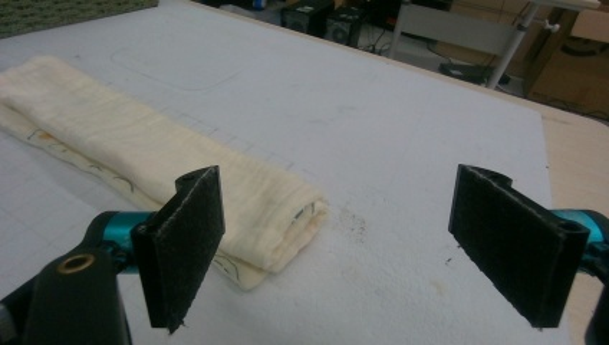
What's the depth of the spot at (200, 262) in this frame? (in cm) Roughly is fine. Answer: 8
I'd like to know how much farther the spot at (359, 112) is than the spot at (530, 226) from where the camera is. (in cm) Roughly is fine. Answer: 25
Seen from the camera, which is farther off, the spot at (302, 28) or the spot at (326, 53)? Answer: spot at (302, 28)
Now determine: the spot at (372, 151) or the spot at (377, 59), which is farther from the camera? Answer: spot at (377, 59)
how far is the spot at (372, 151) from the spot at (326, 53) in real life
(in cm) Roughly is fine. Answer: 22
